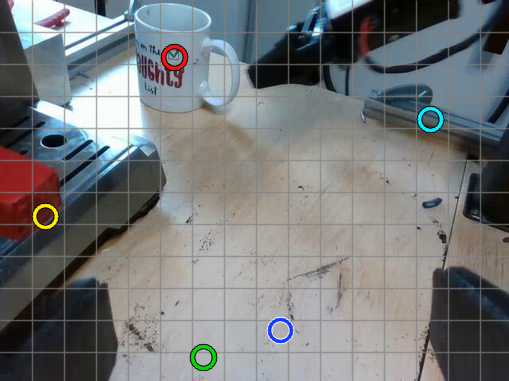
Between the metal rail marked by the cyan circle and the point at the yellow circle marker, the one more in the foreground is the point at the yellow circle marker.
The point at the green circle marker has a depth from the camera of 12.7 in.
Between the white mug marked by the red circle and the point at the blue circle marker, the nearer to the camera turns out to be the point at the blue circle marker.
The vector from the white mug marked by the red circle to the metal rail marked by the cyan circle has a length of 12.0 in.
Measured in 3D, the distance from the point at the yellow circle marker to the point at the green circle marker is 7.9 in.
